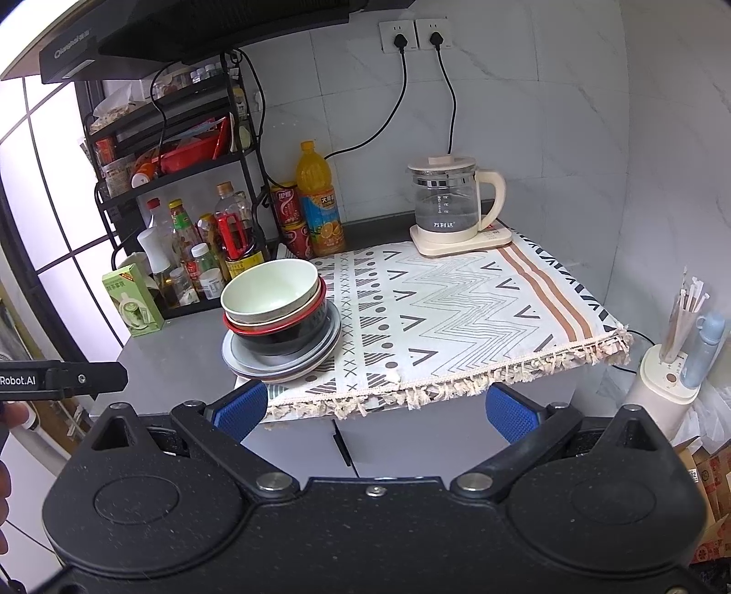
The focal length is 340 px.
The patterned white tablecloth seen at 457,310 has a depth from the camera of 57.4 centimetres.
The direct distance between the patterned white tablecloth seen at 457,310 and point 221,325 works out to 46.9 centimetres.
Point 436,511 and point 150,315 sit about 79.9 centimetres from each other.
Looking through the camera, point 321,214 is about 75.8 centimetres away.
The distance from point 321,214 to point 161,285 is 42.1 centimetres.
